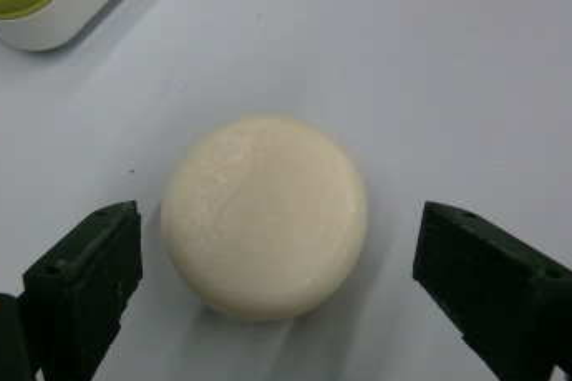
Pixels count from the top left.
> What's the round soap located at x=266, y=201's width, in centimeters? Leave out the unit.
6.2
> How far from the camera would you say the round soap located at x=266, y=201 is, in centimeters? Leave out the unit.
10.8
